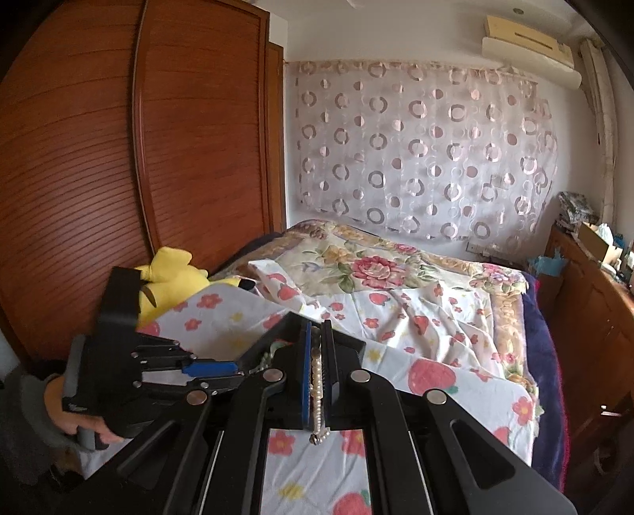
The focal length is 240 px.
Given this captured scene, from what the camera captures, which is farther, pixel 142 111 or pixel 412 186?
pixel 412 186

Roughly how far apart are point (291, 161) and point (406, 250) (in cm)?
148.4

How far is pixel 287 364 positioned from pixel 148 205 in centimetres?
90.9

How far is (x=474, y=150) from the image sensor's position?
1.394m

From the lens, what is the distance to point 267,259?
3.602 ft

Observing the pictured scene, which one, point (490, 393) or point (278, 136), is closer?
point (490, 393)

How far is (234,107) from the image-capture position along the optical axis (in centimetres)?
93.0

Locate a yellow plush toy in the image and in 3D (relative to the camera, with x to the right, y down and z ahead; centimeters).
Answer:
(170, 277), at (-46.4, 3.3, 68.2)

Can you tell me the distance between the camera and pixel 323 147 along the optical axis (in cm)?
198.0

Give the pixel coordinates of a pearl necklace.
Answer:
(316, 380)

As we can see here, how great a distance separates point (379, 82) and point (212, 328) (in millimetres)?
2034

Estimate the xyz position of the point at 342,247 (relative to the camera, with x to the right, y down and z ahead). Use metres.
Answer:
(0.141, -0.103, 1.273)

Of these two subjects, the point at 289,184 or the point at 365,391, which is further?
the point at 289,184

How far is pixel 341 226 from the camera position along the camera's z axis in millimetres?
1461

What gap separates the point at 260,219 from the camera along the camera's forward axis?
53.51 inches

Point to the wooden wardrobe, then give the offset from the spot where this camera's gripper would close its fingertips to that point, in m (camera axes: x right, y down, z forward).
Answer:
(118, 158), offset (-0.690, -0.417, 0.450)

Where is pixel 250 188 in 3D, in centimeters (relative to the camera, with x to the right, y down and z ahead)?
(-34.6, -41.2, 120.9)

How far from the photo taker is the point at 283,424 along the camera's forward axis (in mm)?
67

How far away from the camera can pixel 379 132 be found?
1.701m

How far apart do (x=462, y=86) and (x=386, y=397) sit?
2.083 m
